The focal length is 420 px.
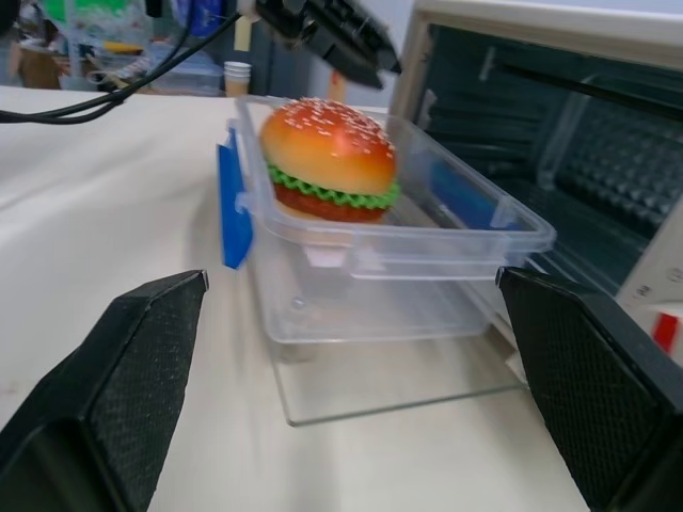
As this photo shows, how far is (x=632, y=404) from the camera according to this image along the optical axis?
5.9cm

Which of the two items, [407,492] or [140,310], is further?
[407,492]

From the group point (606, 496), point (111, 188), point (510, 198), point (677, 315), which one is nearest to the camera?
point (606, 496)

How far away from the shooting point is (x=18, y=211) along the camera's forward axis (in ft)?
1.03

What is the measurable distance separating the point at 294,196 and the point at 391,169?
0.215 ft

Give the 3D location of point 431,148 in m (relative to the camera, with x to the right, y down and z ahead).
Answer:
(0.071, -0.079, 0.314)

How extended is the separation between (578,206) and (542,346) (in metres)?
0.41

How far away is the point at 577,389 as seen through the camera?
70mm

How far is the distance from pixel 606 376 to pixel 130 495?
7.4 centimetres

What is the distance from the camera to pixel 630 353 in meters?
0.06

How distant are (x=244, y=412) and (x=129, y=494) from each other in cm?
14.8

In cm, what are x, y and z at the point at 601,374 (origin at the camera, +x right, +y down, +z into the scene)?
(4.1, 1.9, 6.5)

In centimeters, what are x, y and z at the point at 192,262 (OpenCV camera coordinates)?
(-10.1, 0.6, 29.6)

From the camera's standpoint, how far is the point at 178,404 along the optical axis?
0.264 feet

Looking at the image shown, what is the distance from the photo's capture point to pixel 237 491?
171 millimetres

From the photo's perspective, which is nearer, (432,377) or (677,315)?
(677,315)

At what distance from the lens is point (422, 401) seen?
226 millimetres

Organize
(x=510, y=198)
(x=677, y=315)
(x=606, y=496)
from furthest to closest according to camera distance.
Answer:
(x=510, y=198) > (x=677, y=315) > (x=606, y=496)

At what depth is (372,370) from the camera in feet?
0.79

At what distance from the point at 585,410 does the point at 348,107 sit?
24.8 cm

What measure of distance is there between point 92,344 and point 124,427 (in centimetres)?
1.3

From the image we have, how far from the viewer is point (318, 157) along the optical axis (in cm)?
25.0
